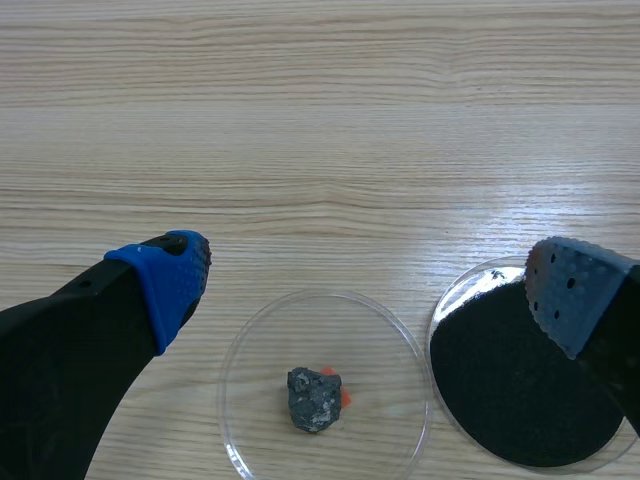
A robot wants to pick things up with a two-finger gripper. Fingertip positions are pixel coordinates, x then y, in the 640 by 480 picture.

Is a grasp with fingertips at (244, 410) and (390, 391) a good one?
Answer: Yes

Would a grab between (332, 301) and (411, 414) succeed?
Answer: No

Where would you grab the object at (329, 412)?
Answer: [[297, 457], [331, 350]]

